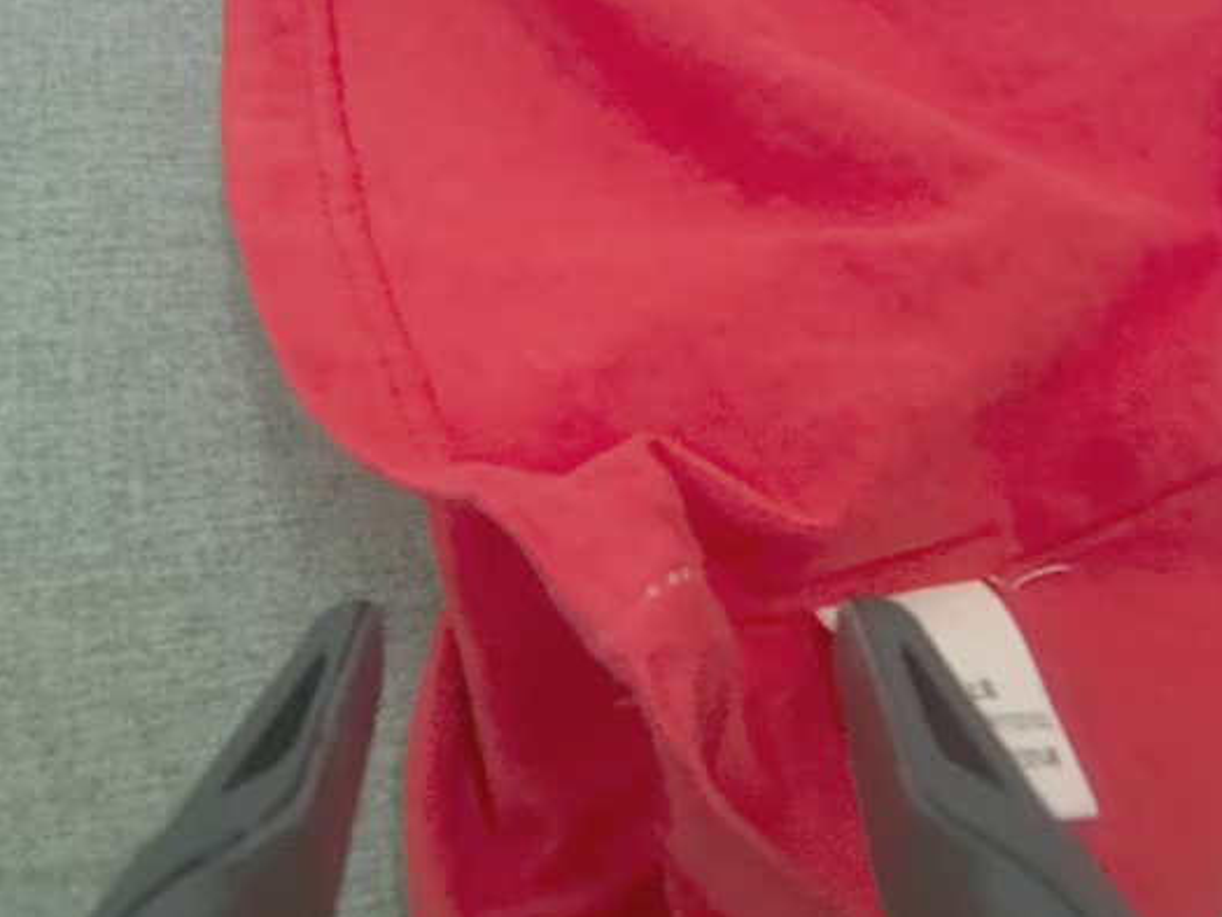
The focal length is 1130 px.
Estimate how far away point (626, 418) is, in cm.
13.0
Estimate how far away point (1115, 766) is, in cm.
13.5
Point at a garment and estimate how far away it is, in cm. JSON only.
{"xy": [931, 197], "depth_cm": 14.9}
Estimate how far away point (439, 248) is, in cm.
14.7
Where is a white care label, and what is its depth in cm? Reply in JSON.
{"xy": [961, 610], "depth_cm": 14.0}
